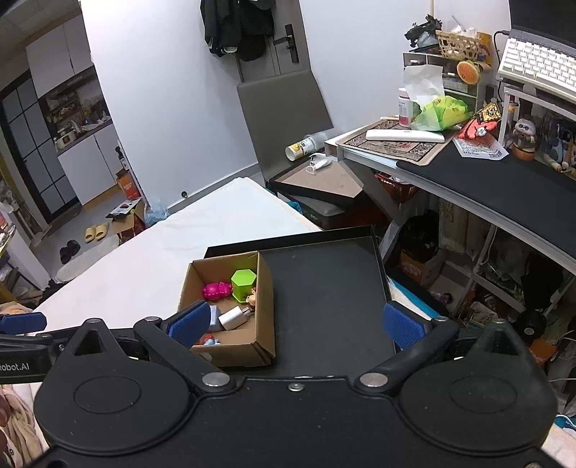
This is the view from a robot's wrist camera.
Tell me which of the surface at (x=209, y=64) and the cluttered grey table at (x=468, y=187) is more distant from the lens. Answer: The surface at (x=209, y=64)
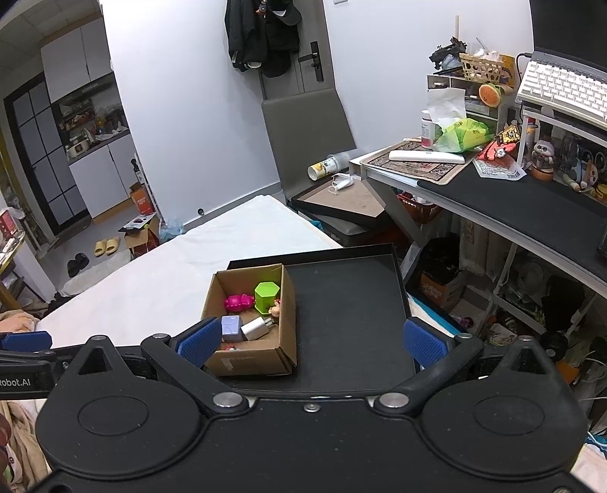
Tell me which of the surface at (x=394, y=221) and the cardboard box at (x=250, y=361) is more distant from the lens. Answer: The surface at (x=394, y=221)
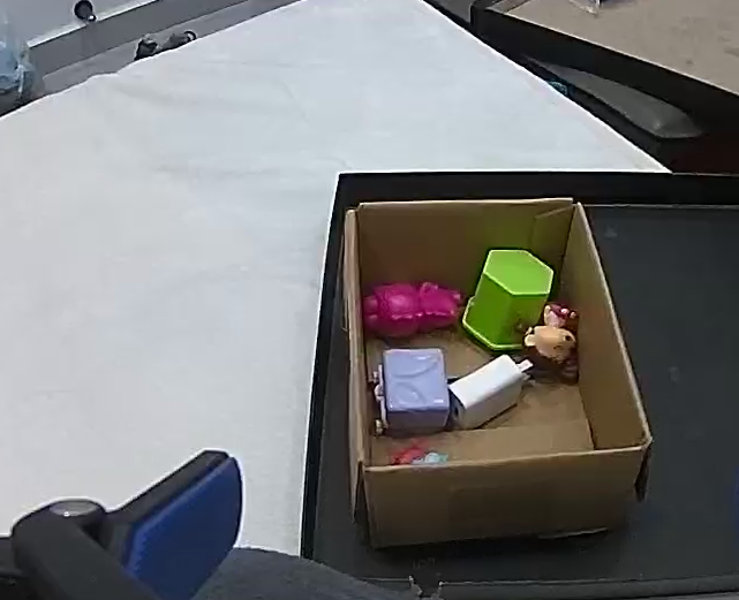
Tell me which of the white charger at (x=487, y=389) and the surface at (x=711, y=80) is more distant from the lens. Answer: The surface at (x=711, y=80)
